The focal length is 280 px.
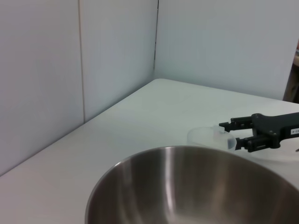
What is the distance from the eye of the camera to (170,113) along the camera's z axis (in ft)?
2.201

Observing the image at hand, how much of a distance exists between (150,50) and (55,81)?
1.401 ft

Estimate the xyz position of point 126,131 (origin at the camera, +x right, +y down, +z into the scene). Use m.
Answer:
(-0.042, 0.038, 0.582)

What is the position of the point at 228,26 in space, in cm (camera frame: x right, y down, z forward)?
(22.6, -23.8, 78.8)

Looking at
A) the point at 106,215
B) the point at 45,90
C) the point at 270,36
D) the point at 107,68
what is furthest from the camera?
the point at 270,36

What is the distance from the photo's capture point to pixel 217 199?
1.200 feet

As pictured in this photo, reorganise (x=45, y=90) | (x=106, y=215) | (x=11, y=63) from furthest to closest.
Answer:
(x=45, y=90)
(x=11, y=63)
(x=106, y=215)

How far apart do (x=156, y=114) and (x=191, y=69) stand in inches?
11.04

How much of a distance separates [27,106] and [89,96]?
6.60 inches

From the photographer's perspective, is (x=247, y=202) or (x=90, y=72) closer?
(x=247, y=202)

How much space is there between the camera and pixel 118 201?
0.321 m

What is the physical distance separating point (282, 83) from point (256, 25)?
17.1 centimetres

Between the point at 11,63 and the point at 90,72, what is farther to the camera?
the point at 90,72

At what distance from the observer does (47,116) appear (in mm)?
506

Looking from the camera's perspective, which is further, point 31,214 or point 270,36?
point 270,36

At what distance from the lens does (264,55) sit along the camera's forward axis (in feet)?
2.544

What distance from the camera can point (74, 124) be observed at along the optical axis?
0.581 metres

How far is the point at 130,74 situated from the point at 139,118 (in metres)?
0.181

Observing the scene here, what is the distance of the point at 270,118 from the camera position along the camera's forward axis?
19.32 inches

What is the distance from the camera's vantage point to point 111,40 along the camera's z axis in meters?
0.643

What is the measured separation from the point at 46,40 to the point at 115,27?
8.65 inches

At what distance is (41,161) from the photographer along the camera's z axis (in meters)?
0.479

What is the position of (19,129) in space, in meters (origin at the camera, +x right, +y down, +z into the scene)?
(-0.201, 0.027, 0.456)
